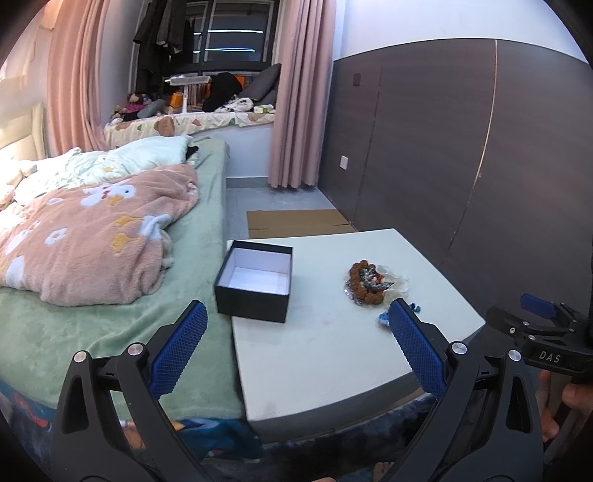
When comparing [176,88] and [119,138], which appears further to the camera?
[176,88]

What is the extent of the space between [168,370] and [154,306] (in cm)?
31.1

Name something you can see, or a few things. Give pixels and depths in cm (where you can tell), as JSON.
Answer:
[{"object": "green sheet", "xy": [93, 323]}, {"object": "open black box", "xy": [256, 284], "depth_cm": 38.4}, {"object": "pink blanket", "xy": [85, 241]}, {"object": "pale low table", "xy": [334, 352], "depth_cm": 28.6}]

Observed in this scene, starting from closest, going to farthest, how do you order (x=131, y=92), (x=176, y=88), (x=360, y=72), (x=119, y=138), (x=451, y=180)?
(x=451, y=180)
(x=360, y=72)
(x=119, y=138)
(x=176, y=88)
(x=131, y=92)

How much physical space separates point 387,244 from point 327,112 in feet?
5.341

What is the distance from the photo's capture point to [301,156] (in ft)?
5.847

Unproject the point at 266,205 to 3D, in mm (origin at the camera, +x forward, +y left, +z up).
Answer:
(1693, 225, 244)

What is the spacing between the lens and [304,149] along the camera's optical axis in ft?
5.864

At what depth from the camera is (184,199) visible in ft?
1.990

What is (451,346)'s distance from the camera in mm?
62

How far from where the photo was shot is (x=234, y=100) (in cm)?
179.8

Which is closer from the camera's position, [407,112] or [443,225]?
[443,225]

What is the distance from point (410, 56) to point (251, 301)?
4.182ft

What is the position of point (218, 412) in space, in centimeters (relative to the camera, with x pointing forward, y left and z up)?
(19.4, 9.0, -20.2)

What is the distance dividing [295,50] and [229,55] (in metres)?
1.321

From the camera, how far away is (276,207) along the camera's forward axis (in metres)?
1.681

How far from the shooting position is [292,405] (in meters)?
0.214

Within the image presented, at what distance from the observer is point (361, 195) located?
1399 mm
